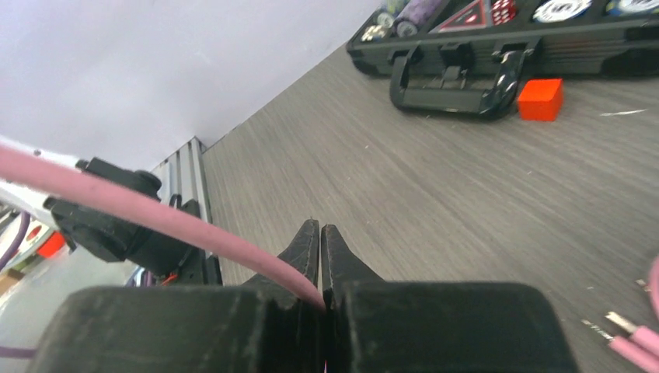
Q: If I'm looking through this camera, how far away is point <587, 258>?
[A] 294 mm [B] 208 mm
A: B
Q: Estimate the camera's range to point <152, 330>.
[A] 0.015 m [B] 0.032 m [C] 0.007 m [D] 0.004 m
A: B
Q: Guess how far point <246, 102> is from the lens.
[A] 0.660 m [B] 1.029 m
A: A
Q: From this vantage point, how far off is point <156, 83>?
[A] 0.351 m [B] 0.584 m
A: B
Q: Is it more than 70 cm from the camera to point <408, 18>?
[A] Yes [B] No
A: B
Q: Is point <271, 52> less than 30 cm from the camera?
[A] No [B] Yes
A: A
